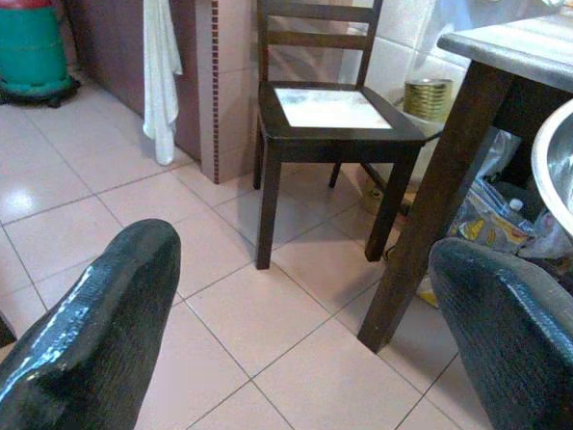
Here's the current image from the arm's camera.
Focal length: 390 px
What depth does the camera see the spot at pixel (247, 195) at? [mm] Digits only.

1335

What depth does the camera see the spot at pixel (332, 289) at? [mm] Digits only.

1071

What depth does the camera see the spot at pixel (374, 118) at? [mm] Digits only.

1009

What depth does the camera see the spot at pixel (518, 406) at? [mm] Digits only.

67

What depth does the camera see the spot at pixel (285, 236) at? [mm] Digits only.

1206

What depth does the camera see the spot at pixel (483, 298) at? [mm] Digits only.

79

